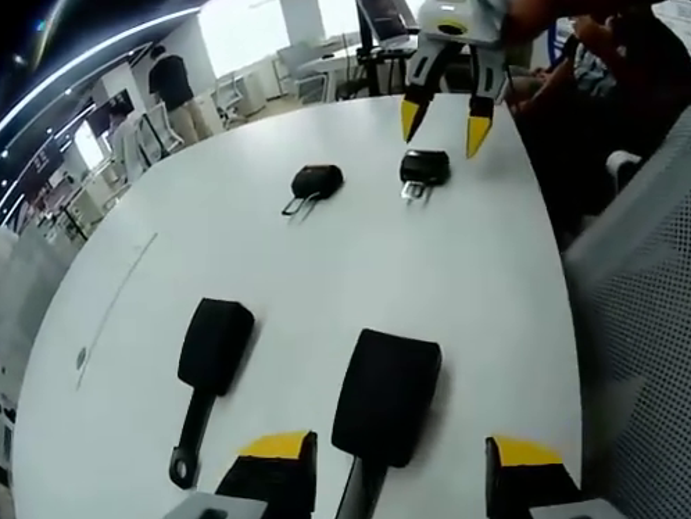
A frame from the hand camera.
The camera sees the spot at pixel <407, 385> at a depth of 0.137 meters.
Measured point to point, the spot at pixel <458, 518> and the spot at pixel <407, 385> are 0.085 meters apart.
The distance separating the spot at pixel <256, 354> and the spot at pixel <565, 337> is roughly 0.226 meters.
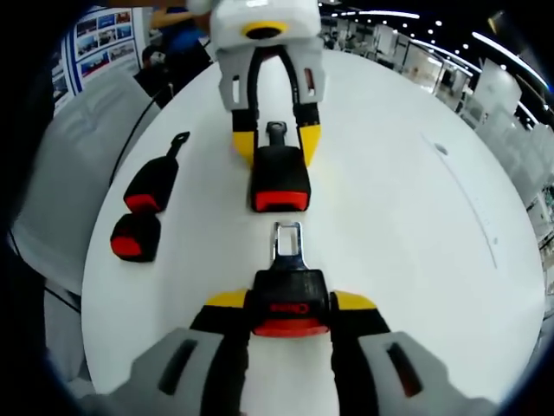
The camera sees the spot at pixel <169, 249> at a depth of 0.145 meters.
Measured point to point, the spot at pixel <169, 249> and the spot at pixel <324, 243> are 0.142 meters apart.
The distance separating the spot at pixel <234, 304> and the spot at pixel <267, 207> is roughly 0.091 meters.
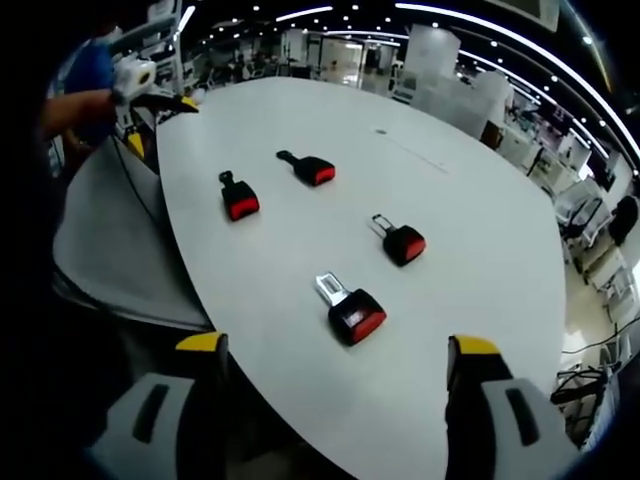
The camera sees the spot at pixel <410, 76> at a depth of 2.026 meters.
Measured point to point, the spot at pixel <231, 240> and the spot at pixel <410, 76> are 3.138 meters apart.
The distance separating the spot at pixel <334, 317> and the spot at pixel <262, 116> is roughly 0.710 meters.
